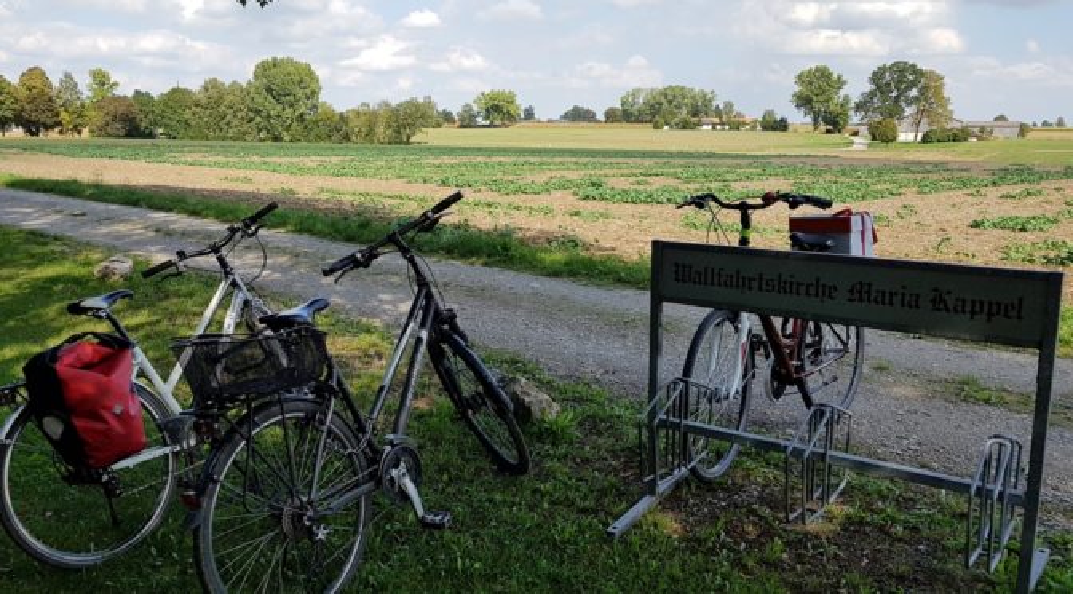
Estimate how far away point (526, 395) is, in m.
5.109
